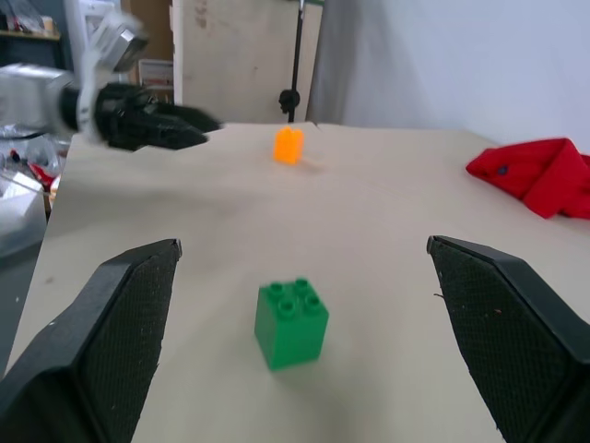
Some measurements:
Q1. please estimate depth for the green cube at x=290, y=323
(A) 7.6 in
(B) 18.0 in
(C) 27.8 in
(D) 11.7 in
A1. A

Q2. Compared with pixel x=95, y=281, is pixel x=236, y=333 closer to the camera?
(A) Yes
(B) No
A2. B

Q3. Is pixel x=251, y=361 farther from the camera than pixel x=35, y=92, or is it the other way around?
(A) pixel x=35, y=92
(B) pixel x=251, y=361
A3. A

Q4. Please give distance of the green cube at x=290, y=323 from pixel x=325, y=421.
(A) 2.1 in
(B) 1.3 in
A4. A

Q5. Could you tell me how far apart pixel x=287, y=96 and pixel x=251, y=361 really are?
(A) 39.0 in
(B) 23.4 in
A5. A

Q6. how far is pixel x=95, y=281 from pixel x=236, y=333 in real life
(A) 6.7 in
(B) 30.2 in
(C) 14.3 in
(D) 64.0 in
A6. A

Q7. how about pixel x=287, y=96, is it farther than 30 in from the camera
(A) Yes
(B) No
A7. A

